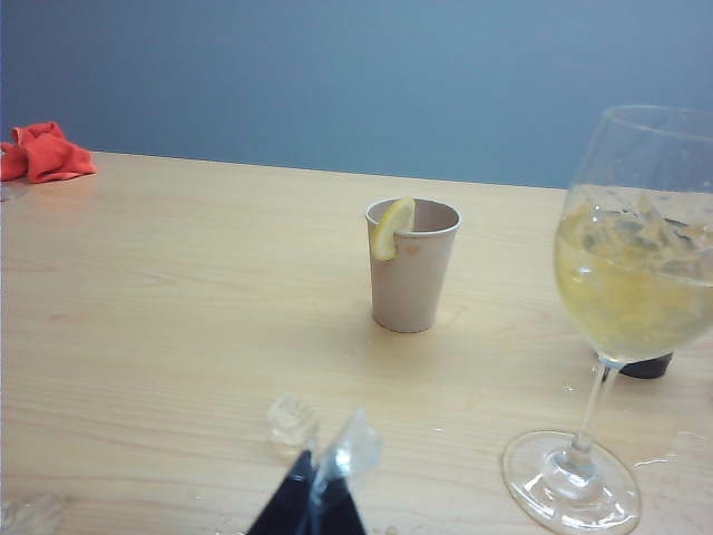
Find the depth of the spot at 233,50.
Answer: 73.4 centimeters.
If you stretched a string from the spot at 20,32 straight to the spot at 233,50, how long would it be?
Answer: 32.9 centimeters.
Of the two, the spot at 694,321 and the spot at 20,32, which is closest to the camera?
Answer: The spot at 694,321.
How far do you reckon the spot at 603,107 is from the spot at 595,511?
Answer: 60.6 centimeters.
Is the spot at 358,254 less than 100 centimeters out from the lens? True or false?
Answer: True.
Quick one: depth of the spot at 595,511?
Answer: 26.9 centimeters.
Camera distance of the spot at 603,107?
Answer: 71.3 centimeters.
